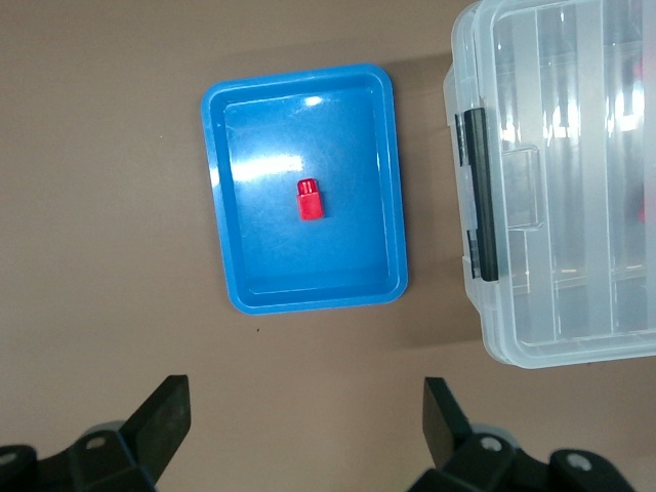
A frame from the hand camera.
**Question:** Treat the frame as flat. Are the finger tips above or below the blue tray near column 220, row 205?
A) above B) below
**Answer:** B) below

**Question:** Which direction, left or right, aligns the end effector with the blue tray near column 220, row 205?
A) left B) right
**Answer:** A) left

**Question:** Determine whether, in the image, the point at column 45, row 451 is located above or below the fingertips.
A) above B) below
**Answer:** B) below

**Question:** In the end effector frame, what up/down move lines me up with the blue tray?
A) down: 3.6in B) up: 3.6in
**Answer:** B) up: 3.6in

